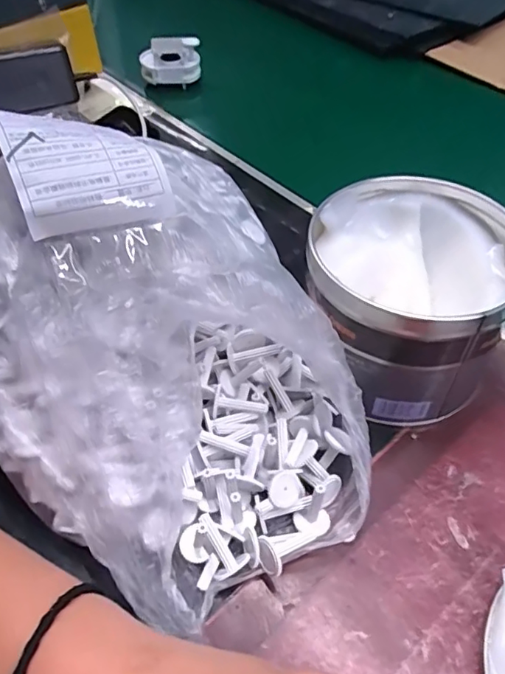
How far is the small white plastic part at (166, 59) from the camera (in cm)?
63.2
